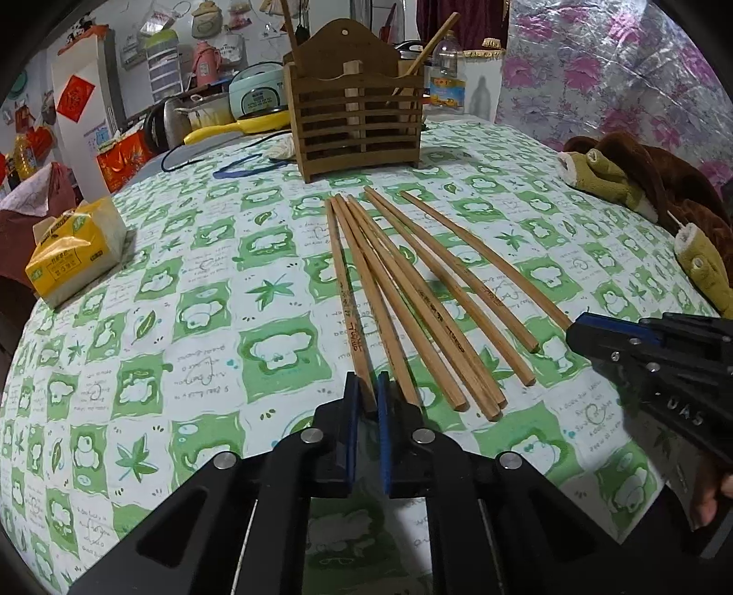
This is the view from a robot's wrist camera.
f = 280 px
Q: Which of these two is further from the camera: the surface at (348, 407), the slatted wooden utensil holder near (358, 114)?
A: The slatted wooden utensil holder near (358, 114), I'd say.
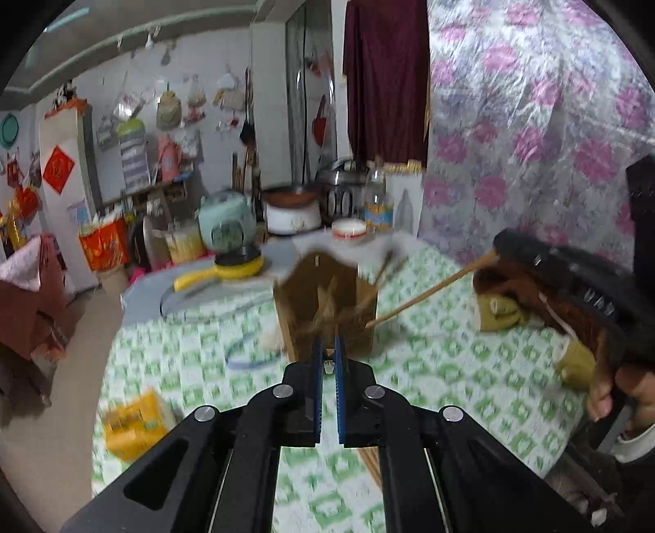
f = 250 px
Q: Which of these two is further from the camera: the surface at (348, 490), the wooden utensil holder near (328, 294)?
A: The wooden utensil holder near (328, 294), I'd say.
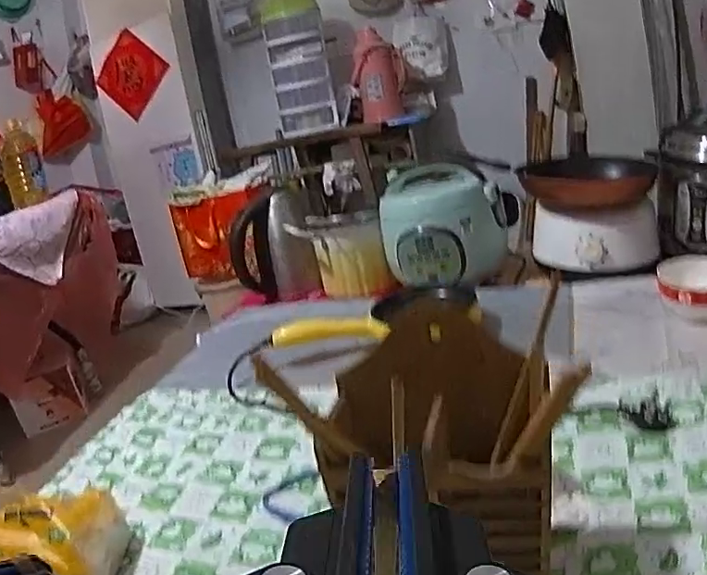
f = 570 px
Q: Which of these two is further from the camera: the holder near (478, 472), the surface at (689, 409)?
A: The surface at (689, 409), I'd say.
